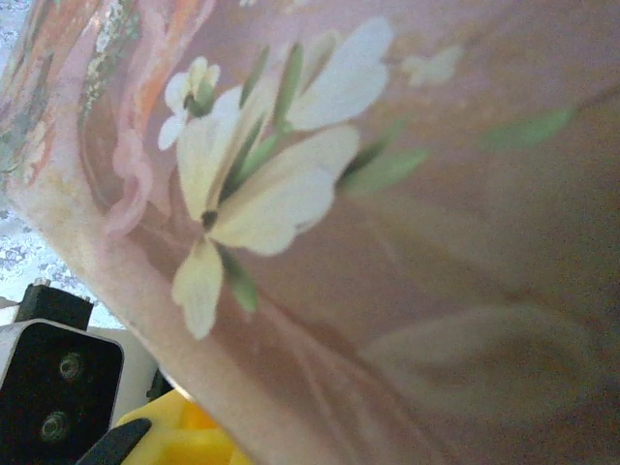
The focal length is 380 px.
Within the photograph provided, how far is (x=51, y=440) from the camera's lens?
0.392 feet

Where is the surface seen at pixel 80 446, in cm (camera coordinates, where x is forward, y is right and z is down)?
(12.6, -7.7, 7.2)

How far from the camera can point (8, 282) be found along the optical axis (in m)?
0.542

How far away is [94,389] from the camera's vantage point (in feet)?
0.440

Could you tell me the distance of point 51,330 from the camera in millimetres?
124

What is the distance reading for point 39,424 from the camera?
0.117m

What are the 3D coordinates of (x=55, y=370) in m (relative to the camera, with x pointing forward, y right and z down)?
(0.123, -0.084, 0.045)

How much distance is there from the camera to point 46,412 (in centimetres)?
11.9

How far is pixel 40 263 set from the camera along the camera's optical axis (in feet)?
1.837

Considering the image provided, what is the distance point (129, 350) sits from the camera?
154mm

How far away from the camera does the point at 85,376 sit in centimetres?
13.2
